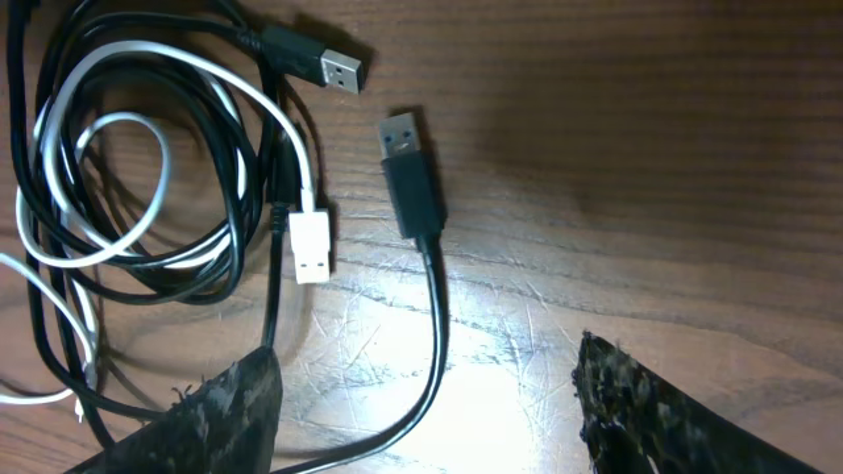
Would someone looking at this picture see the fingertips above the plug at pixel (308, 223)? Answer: no
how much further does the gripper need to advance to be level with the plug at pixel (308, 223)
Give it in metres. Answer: 0.066
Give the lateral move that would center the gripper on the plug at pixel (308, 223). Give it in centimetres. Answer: 3.8 left
